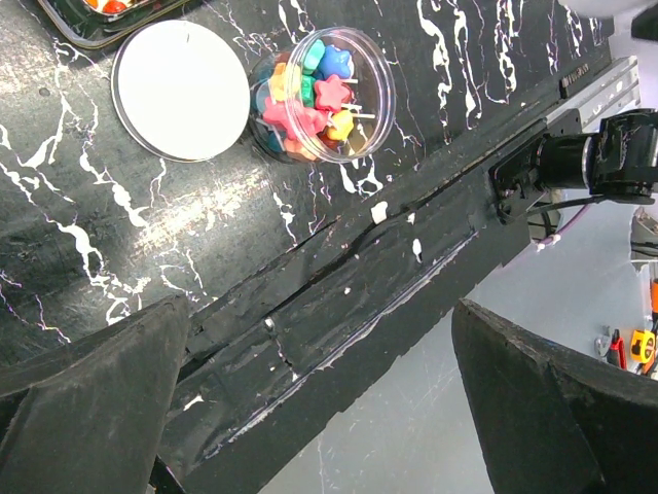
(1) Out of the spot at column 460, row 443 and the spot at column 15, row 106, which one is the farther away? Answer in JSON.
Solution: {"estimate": "spot at column 460, row 443"}
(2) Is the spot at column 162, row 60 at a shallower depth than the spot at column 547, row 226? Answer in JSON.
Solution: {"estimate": true}
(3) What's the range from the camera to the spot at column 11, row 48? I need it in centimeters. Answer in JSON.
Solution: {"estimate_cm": 22.5}
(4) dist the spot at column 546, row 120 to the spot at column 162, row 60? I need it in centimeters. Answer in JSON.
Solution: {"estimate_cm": 46.5}
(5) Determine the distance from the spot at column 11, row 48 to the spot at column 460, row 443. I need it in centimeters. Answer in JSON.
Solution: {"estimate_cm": 53.3}
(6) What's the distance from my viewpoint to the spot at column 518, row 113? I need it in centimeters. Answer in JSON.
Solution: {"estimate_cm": 50.9}
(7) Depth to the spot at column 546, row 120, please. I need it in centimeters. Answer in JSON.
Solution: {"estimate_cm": 54.5}
